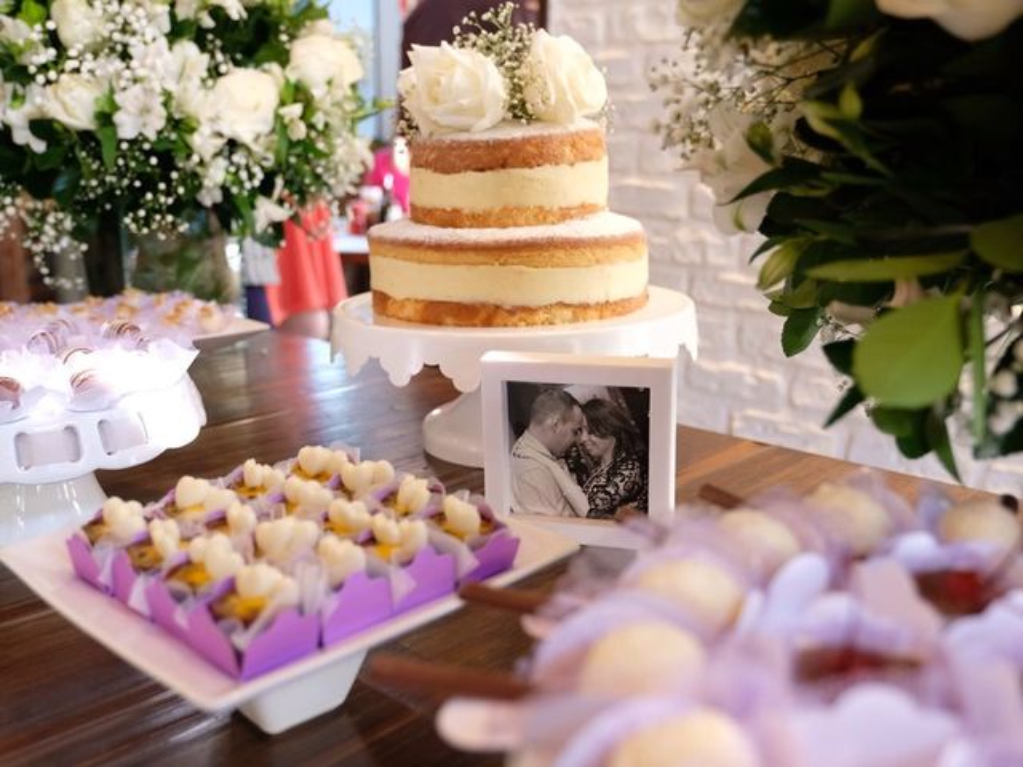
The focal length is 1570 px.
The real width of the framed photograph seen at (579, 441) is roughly 14.4 centimetres.
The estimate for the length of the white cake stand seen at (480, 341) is 28.2 centimetres.
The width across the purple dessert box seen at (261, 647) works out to 5.0 centimetres.
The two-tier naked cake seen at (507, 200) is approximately 22.6 centimetres in width.
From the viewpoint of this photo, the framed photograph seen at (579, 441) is 104.6 centimetres away.
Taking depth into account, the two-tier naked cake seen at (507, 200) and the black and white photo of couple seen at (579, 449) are 33.9 centimetres apart.
